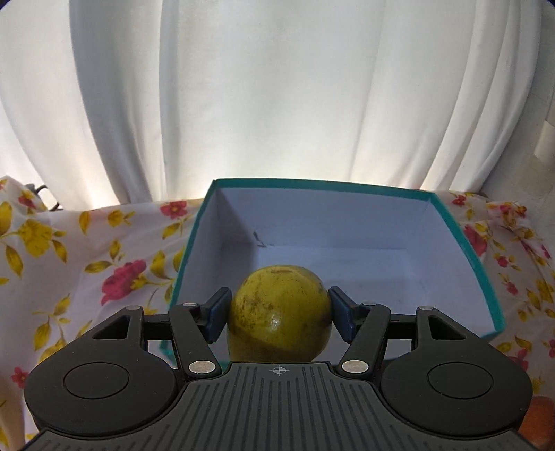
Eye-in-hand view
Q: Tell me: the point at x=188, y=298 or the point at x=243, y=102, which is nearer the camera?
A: The point at x=188, y=298.
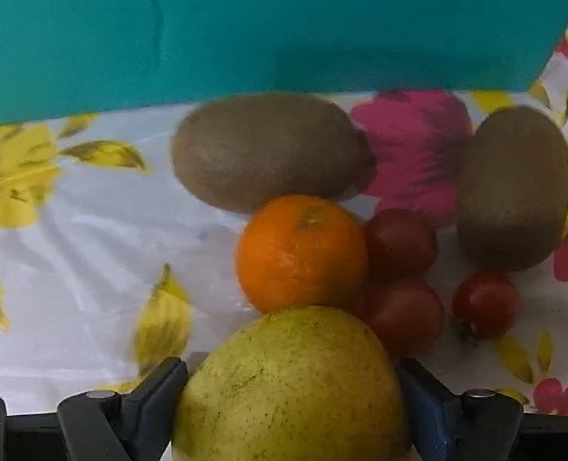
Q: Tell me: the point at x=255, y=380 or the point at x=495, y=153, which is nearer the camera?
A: The point at x=255, y=380.
